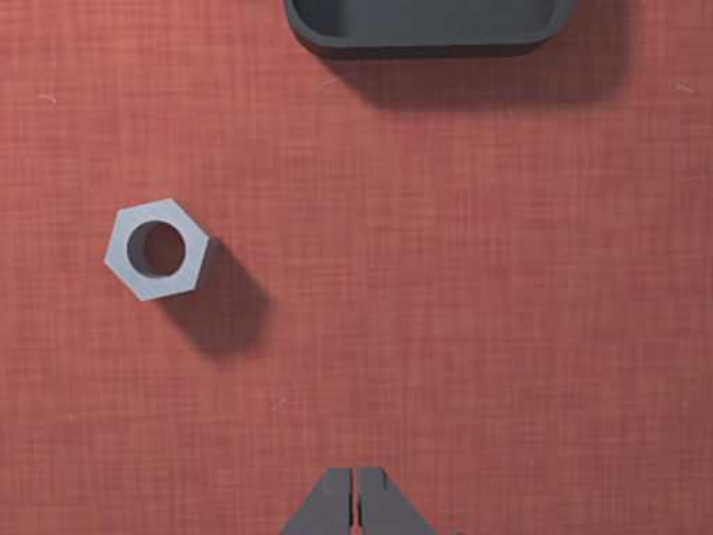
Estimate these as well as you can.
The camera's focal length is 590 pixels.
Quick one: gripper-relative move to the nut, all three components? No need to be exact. left by 4 inches, up by 2 inches and forward by 4 inches
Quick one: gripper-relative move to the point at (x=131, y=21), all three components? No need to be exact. left by 4 inches, up by 6 inches and forward by 4 inches
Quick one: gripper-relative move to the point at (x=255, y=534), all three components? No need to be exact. left by 2 inches, down by 3 inches and forward by 5 inches
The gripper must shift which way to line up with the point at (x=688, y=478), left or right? right
